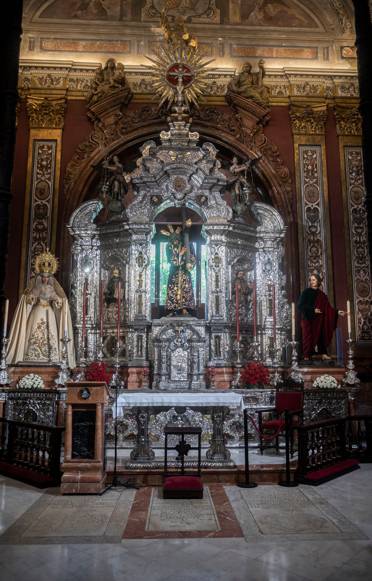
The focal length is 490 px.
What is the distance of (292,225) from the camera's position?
1202 centimetres

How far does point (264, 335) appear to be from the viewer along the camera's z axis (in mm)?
10695

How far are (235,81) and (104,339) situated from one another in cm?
715

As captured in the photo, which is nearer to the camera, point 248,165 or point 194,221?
point 248,165

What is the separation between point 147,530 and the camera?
189 inches

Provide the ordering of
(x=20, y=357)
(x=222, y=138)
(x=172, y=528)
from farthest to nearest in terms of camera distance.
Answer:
(x=222, y=138) → (x=20, y=357) → (x=172, y=528)

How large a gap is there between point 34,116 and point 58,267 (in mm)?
3947

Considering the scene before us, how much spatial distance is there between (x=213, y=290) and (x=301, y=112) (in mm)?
5580

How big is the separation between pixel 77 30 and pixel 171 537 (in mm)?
12507

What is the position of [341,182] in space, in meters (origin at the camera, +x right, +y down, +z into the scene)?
(3.89, -2.70, 12.29)

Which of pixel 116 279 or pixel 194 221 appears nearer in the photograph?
pixel 116 279

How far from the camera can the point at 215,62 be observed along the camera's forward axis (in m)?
12.9

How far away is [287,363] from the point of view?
437 inches

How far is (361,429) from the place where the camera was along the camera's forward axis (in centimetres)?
1077

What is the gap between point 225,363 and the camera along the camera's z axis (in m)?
9.99

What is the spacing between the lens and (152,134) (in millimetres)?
12523

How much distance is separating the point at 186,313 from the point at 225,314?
85cm

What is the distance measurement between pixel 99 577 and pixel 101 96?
10920 mm

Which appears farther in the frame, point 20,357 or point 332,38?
point 332,38

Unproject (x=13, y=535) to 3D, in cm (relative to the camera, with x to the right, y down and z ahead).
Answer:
(-162, 231, 463)

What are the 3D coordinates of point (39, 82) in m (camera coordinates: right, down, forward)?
(-3.70, -5.25, 12.42)

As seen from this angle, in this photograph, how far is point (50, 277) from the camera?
33.7 ft

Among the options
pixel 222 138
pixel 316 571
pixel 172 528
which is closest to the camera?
pixel 316 571
